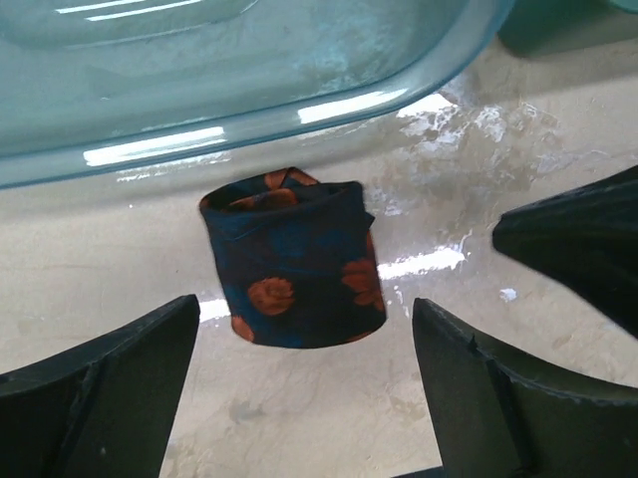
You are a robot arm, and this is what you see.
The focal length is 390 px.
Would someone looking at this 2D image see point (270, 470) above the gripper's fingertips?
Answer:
no
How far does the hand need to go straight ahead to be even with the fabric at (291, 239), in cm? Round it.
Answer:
3 centimeters
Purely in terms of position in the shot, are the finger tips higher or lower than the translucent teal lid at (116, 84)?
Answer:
lower
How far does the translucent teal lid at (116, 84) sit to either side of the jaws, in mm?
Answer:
108 millimeters to the left
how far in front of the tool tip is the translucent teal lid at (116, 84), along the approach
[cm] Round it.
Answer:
13 centimeters
